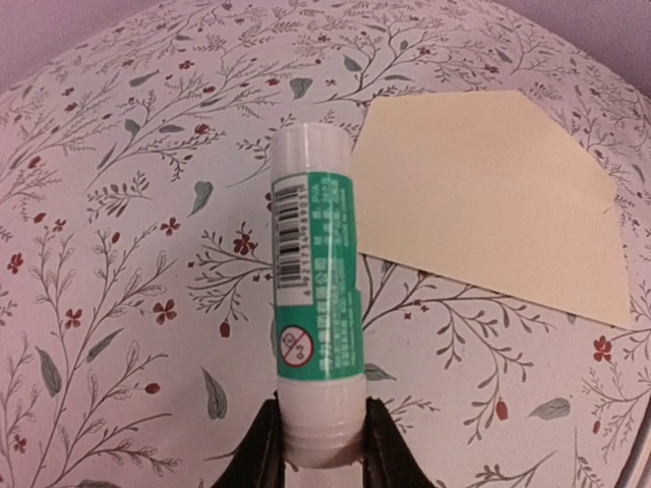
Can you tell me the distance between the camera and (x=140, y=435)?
0.14 metres

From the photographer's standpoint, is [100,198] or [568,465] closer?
[568,465]

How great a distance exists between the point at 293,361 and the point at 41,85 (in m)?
0.46

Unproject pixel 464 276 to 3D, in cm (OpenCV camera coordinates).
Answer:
(8.0, 2.1, 18.5)

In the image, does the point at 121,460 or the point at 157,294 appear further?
the point at 157,294

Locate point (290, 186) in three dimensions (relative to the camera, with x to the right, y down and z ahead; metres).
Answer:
(-0.008, -0.013, 0.087)

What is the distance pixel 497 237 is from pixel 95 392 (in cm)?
25.1

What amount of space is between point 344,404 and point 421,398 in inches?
3.68

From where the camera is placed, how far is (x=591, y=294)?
0.18m

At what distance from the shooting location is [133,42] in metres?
0.33

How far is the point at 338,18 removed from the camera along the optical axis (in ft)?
1.15

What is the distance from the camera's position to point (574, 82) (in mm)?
320

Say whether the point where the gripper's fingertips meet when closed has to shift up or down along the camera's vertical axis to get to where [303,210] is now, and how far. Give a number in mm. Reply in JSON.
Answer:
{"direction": "up", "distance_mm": 59}

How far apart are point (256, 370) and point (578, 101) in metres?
0.41

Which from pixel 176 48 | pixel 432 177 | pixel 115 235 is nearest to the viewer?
pixel 115 235

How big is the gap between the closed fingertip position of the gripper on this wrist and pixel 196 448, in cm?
8.7

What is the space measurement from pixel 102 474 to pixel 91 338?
7.6cm

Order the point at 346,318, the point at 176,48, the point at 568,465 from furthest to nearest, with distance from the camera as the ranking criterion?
the point at 176,48 > the point at 568,465 > the point at 346,318

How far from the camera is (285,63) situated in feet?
0.96

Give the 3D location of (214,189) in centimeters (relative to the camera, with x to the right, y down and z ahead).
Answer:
(-6.9, -3.2, 21.3)

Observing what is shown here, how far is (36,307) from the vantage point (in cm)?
16.5

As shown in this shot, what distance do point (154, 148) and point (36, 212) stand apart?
0.356 ft

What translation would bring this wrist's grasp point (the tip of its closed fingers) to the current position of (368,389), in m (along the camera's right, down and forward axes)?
(0.022, 0.020, 0.061)

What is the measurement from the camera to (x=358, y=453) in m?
0.08

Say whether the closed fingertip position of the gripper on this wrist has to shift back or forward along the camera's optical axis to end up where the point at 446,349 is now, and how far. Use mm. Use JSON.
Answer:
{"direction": "forward", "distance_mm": 71}

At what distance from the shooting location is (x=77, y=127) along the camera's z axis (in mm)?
251

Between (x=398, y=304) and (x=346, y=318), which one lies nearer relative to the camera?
(x=346, y=318)
